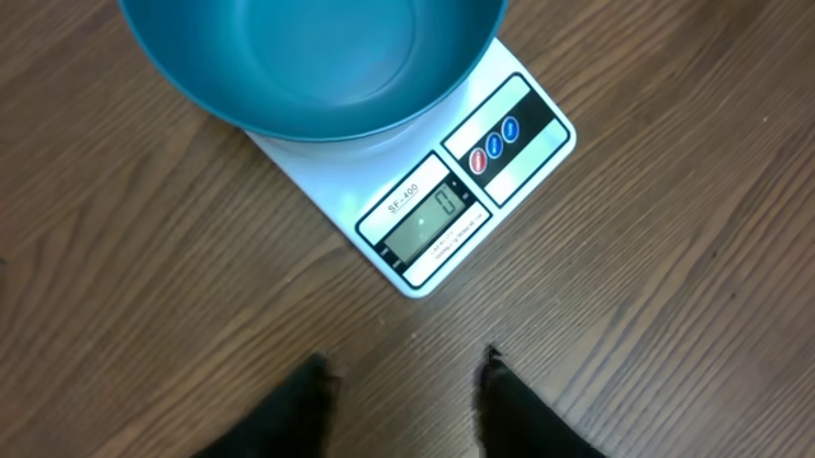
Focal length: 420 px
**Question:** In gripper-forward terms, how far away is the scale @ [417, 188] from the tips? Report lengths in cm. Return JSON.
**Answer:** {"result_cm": 16.4}

